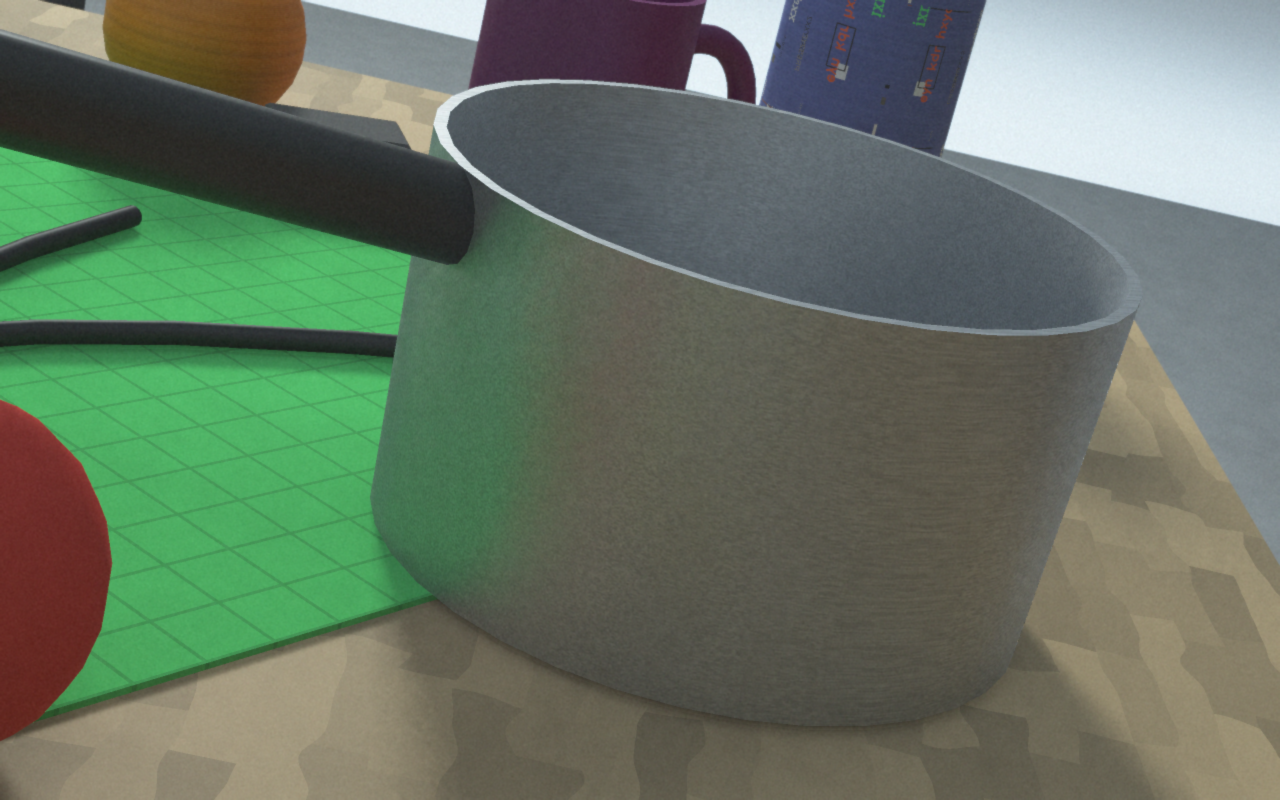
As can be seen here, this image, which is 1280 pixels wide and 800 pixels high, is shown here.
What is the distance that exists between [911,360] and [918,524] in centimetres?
4.0

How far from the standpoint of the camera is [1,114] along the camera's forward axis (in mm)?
414

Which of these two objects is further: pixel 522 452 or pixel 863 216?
pixel 863 216

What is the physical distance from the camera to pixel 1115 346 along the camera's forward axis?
0.485 metres

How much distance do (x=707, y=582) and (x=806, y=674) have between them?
1.26 inches

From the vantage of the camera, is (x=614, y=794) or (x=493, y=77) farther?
(x=493, y=77)

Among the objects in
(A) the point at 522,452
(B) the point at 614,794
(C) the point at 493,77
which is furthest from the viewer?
(C) the point at 493,77

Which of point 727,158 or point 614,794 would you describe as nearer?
point 614,794

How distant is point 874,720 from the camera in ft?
1.585

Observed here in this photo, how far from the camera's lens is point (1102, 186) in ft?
16.882

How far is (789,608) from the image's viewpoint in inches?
18.21

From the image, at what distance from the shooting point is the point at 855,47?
0.808 metres

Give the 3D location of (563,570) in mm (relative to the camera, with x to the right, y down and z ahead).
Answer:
(-16, 37, 468)

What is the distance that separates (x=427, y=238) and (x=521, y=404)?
4.1cm

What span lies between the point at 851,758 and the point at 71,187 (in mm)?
350

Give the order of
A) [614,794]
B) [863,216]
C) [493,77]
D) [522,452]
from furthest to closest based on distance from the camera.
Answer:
[493,77]
[863,216]
[522,452]
[614,794]

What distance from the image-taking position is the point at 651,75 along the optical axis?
672 mm

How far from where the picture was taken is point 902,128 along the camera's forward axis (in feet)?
2.689

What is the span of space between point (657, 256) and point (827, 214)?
0.157ft

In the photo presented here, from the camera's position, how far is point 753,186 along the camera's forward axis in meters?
0.598

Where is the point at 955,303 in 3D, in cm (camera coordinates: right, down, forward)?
(8.4, -2.6, 58.4)

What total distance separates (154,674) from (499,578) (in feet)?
0.263

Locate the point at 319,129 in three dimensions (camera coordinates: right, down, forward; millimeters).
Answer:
(-66, -56, 452)
